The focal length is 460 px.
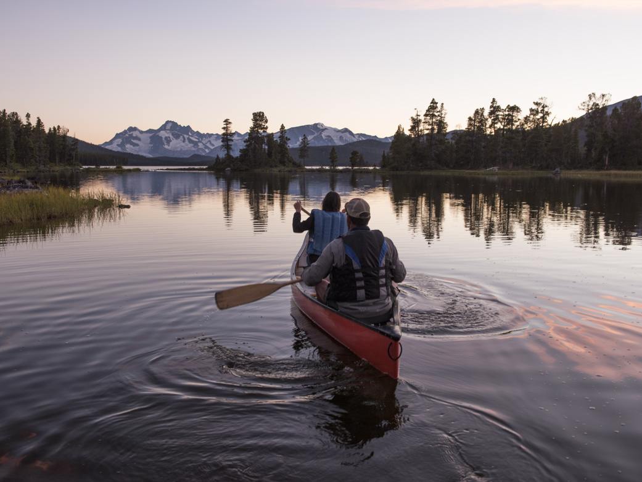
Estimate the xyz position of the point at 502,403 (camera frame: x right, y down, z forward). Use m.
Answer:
(2.35, 2.09, 6.04)

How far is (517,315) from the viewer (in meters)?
9.79

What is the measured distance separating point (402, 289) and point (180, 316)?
5412 mm

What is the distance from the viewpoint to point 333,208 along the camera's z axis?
9719 mm

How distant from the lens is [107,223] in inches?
966

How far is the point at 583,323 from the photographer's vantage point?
9.24 meters

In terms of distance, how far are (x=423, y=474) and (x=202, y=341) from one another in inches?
193

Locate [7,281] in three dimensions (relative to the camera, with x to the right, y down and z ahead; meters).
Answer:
(-8.41, 1.09, 12.28)

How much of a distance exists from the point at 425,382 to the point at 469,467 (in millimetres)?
1983

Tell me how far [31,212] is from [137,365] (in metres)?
21.6

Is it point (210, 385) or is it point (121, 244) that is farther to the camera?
point (121, 244)

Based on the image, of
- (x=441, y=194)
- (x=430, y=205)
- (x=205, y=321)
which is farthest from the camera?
(x=441, y=194)

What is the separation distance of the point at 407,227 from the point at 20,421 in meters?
19.9

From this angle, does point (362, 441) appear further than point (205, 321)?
No

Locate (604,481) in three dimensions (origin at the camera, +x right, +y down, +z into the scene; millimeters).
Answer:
(2725, 2316, 4526)

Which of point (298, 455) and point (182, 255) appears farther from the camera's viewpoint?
point (182, 255)

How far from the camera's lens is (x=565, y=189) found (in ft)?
173

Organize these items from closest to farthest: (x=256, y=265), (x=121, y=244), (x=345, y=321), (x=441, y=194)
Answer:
(x=345, y=321), (x=256, y=265), (x=121, y=244), (x=441, y=194)

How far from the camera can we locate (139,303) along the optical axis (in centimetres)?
1052

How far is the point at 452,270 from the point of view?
14.0m

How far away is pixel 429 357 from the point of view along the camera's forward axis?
24.9ft

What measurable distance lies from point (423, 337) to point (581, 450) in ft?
11.8

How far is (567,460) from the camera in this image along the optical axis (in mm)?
4835
